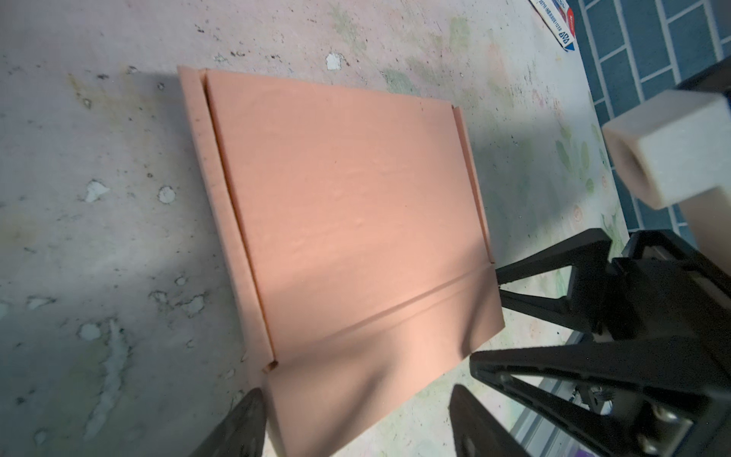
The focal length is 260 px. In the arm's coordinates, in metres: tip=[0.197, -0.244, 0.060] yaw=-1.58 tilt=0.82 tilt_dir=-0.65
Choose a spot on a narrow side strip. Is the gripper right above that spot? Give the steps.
Narrow side strip: pixel (225, 197)
Spot straight below the gripper: (340, 390)
Gap right in the picture ~ -0.046 m
Gap up in the picture ~ 0.066 m
Picture right, in the arm's axes = (cos(yaw), sin(yaw)) = (cos(-1.58), sin(-1.58)) = (-0.009, -1.000)
Picture up, in the arm's axes = (-sin(yaw), cos(yaw)) = (1.000, -0.009)
Move = gap right * picture right + gap up * picture up = -0.046 * (-0.009, -1.000) + 0.066 * (1.000, -0.009) = (0.066, 0.045) m
Goal = tip + move = (0.197, -0.244) + (0.066, 0.045) = (0.263, -0.199) m
Distance to move = sqrt(0.066**2 + 0.045**2) = 0.080 m
Lined up (within 0.02 m)? 0.080 >= 0.02, so no
